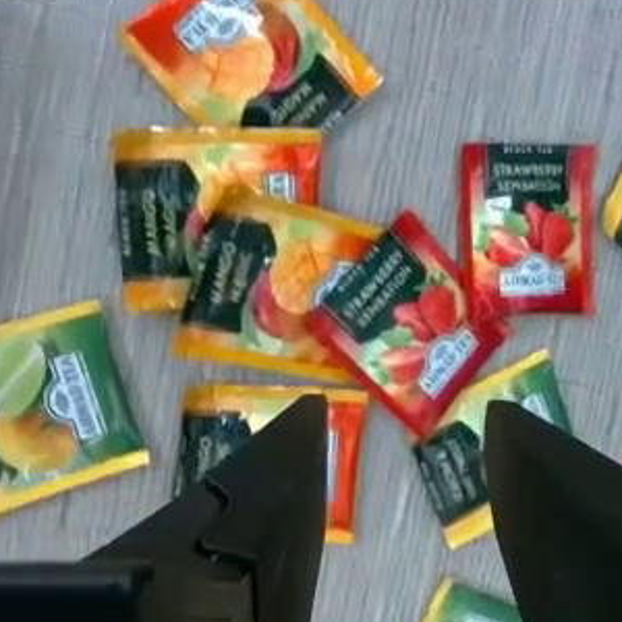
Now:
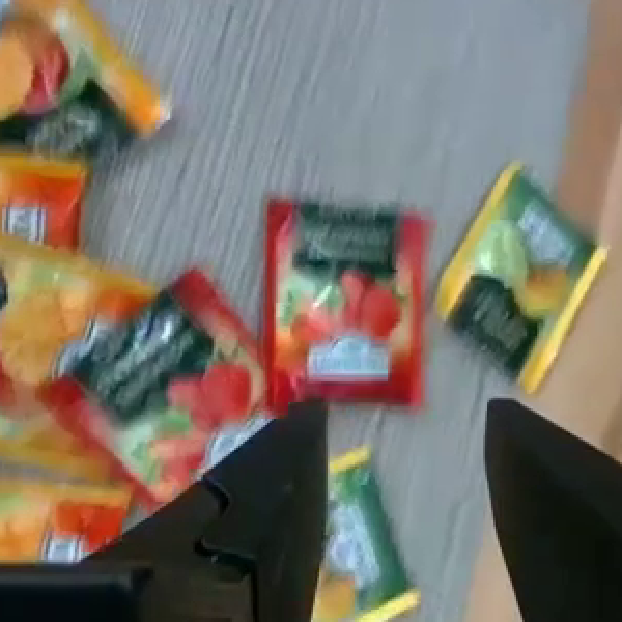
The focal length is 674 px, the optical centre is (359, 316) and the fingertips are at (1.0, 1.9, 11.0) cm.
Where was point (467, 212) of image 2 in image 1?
out of view
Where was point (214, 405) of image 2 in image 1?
[429, 322]
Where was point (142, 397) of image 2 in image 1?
[375, 318]
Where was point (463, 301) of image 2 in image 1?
out of view
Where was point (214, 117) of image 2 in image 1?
[414, 75]
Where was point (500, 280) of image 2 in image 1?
out of view
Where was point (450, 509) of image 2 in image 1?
[612, 401]
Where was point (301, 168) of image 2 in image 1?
[487, 112]
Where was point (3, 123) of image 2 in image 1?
[255, 102]
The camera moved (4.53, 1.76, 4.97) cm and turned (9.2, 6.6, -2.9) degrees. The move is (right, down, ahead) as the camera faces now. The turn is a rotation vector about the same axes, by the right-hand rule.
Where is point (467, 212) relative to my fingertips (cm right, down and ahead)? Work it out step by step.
In image 1: out of view, so can't triangulate
Depth by eye ≈ 28.0 cm
Right of the camera = (x − centre x) × depth ÷ focal length = (467 − 359) × 28.0 ÷ 674 = 4.5 cm
Down from the camera = (y − centre y) × depth ÷ focal length = (212 − 316) × 28.0 ÷ 674 = -4.3 cm
Offset = (right, down, depth) − fingertips = (4.5, -4.3, 28.0) − (1.0, 1.9, 11.0) = (3.5, -6.2, 17.0) cm
Between the fingers? no
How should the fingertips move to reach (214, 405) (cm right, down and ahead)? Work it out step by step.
In image 1: (429, 322)
Lens distortion: small
With the camera's turn undone = (429, 322) rotated by (-9.2, -6.6, 2.9) degrees = (348, 433)
Shift in x = 348 − 214 = 134 px
Pixels from centre = 348 − 359 = -11 px
Depth = (focal length × move right − pixels from centre × move ahead) ÷ shift = (674 × 4.53 − (-11) × 4.97) ÷ 134 = (3053.22 − (-54.67)) ÷ 134 = 3107.89 ÷ 134 = 23.2 cm
Right of the camera = (x − centre x) × depth ÷ focal length = (214 − 359) × 23.2 ÷ 674 = -5.0 cm
Down from the camera = (y − centre y) × depth ÷ focal length = (405 − 316) × 23.2 ÷ 674 = 3.1 cm
Offset = (right, down, depth) − fingertips = (-5.0, 3.1, 23.2) − (1.0, 1.9, 11.0) = (-6.0, 1.2, 12.2) cm
Between the fingers? no
